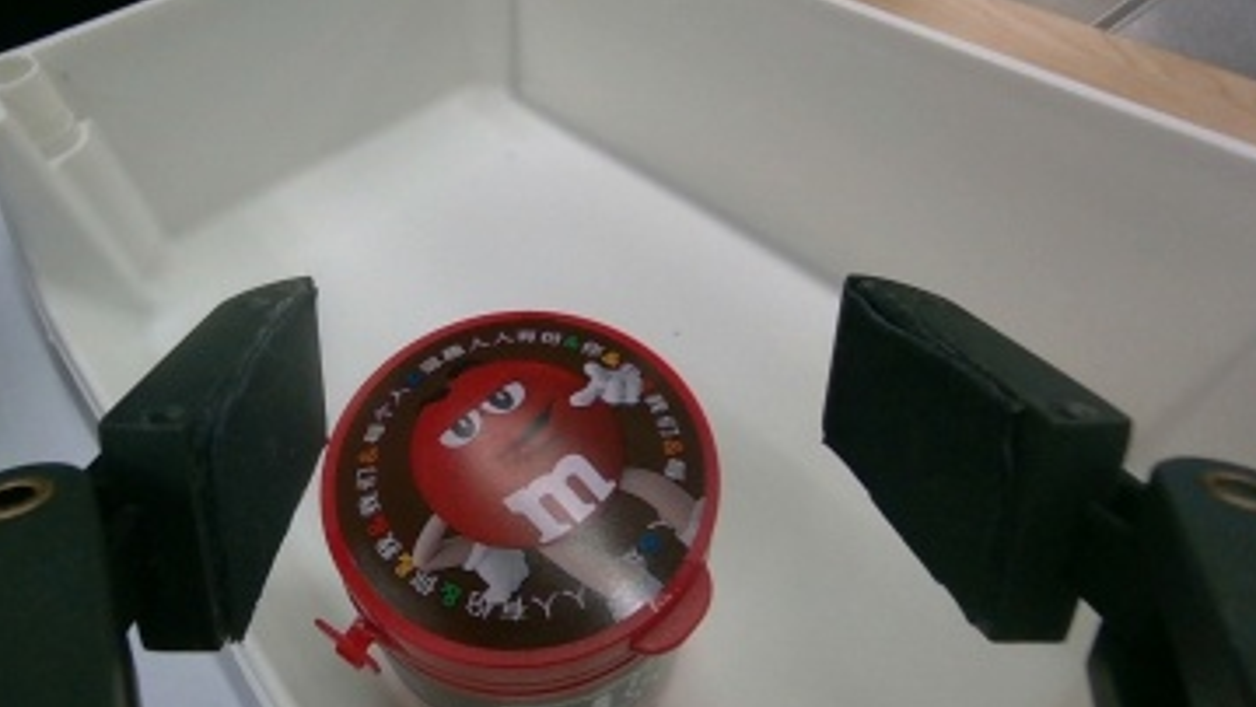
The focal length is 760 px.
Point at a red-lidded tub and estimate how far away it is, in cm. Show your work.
Position in the image: (523, 474)
Opposite edges: (323, 518), (711, 518)
Size in the image = 711 - 323 = 388 px
Actual size ~ 5.9 cm
Distance from the camera = focal length * actual size / size in the image = 760 * 5.9 / 388 = 11.6 cm
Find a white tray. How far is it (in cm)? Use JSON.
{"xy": [491, 106], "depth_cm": 32.0}
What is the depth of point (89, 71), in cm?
22.5
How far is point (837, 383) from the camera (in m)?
0.100
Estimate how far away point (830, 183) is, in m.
0.225
